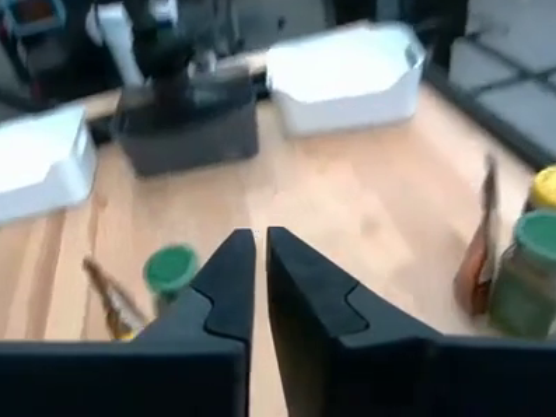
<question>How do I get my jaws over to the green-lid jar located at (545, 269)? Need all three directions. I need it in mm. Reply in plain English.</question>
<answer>200 millimetres to the right, 107 millimetres down and 151 millimetres forward, gripper frame.</answer>
